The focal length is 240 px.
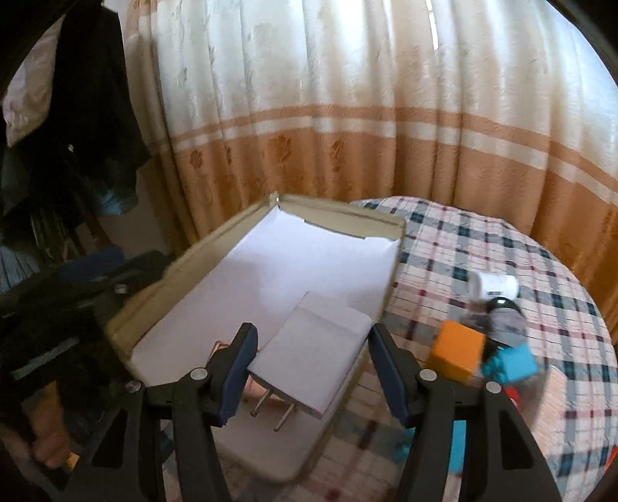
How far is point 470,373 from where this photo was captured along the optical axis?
12.9cm

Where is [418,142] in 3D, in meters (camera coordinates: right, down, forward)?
(0.213, -0.247, 0.394)

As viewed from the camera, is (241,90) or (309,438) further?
(241,90)

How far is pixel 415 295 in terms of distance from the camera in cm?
23.9

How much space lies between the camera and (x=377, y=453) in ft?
0.409

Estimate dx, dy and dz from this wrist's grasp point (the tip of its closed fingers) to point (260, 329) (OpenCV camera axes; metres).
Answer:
(-0.048, 0.021, 0.078)

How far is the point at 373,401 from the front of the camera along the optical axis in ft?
0.521

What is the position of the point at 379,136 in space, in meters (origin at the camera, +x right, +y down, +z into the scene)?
(0.141, -0.269, 0.425)

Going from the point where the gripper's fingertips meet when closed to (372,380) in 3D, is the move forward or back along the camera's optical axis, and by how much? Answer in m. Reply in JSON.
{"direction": "forward", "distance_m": 0.044}

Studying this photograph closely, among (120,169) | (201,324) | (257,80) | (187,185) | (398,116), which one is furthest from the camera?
(187,185)

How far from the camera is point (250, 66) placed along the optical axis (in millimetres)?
426

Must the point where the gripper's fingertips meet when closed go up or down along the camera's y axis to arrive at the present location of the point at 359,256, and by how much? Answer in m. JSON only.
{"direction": "up", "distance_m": 0.048}

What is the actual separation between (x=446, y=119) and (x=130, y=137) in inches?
33.19

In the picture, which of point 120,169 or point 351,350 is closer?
point 351,350

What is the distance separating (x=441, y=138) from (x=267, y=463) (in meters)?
0.526

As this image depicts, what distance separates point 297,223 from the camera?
1.097ft

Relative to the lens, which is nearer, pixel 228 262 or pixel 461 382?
pixel 461 382

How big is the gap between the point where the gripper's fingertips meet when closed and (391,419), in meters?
0.100

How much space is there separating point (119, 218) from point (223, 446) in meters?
1.266

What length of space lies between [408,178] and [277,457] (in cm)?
51.4

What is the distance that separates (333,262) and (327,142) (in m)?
0.324

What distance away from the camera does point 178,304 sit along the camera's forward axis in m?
0.226

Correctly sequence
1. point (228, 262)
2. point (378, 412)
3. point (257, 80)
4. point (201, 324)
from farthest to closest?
1. point (257, 80)
2. point (228, 262)
3. point (201, 324)
4. point (378, 412)

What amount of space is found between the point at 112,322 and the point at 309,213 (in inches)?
11.13

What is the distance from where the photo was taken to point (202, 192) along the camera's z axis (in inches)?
33.15

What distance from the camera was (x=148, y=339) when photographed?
0.187 m

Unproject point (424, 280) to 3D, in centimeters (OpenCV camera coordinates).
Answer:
(13.2, 1.7, 25.5)
